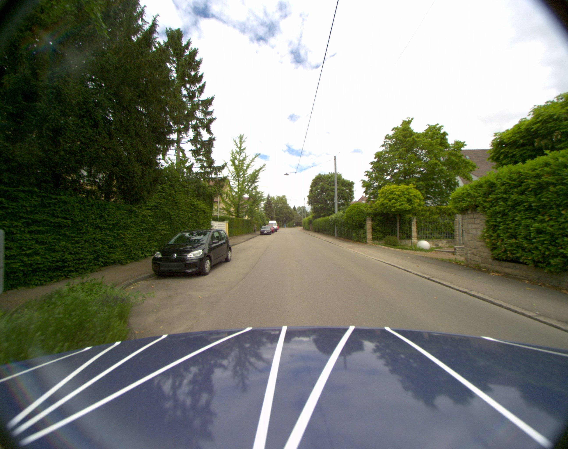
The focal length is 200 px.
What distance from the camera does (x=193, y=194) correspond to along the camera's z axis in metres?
13.3

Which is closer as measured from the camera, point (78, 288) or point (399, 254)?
point (78, 288)

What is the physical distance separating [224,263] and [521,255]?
9.19 m

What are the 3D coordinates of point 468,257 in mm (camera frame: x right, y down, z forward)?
(6342, 1045, 6892)

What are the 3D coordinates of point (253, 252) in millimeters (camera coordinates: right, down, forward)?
(-1994, 1599, 12523)

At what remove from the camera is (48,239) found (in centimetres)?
505

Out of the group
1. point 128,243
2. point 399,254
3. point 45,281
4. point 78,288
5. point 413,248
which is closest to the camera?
point 78,288

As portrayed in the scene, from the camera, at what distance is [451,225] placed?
14.8m

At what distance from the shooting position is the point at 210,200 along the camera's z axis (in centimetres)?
1543

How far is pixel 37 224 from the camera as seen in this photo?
15.6ft

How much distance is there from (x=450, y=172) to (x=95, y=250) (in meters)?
22.1

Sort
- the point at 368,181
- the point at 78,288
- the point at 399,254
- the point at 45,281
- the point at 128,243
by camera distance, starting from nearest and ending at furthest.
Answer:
the point at 78,288, the point at 45,281, the point at 128,243, the point at 399,254, the point at 368,181

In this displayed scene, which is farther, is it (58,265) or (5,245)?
(58,265)

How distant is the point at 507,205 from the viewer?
5179 mm

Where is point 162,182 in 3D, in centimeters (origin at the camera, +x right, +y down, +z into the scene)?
(-609, -220, 991)

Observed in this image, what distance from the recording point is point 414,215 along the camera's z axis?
15.2 m

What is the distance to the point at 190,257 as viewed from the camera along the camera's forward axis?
602 centimetres

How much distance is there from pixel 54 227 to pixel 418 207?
16.4 metres

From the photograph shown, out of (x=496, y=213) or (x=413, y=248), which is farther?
(x=413, y=248)

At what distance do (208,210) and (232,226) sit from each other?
321 inches

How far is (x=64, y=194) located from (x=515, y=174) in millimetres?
12025

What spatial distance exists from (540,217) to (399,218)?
10.5 meters

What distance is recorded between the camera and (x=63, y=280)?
538 cm
